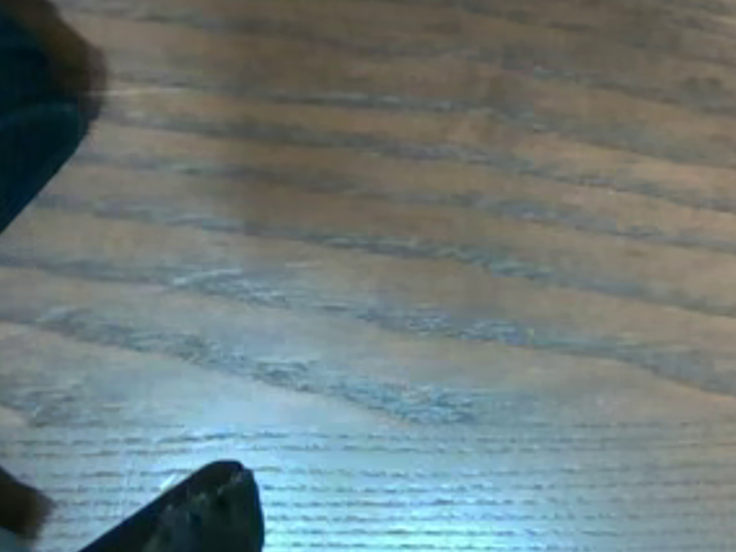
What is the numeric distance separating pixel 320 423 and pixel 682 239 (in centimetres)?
9.2

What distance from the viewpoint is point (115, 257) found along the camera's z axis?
0.187 metres

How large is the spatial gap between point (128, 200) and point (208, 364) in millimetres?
38

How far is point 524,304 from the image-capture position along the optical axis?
0.620 feet

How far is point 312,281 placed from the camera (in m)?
0.188

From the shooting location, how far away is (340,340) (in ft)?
0.623

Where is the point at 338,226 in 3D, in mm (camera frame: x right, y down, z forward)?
(-6, -11, 186)

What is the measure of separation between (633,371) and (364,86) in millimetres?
89

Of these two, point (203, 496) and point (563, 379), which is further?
point (563, 379)

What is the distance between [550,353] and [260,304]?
0.065 m

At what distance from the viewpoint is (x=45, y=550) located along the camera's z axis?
0.196 meters

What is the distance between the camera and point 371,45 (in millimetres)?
180

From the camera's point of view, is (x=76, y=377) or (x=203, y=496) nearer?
(x=203, y=496)

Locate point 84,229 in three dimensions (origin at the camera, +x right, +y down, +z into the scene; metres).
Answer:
(-0.056, -0.010, 0.186)

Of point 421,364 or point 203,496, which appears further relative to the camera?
point 421,364

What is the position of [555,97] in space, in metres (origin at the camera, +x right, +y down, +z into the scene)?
(0.042, -0.040, 0.182)

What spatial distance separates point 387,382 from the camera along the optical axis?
0.191m

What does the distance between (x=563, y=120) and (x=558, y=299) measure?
0.133 feet

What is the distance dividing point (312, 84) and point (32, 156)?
0.179ft

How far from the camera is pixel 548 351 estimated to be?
0.191m

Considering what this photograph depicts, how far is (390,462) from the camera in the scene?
0.637 ft
